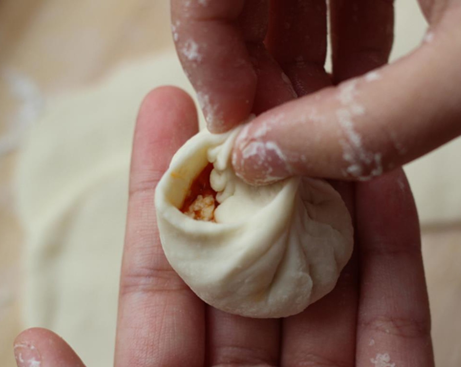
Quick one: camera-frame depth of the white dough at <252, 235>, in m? 0.162
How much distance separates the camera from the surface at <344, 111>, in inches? 5.3
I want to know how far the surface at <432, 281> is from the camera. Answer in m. 0.237
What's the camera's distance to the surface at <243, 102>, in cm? 15.8
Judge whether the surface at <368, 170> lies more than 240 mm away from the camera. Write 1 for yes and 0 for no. 0
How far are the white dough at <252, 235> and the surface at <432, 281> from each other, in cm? 9.6
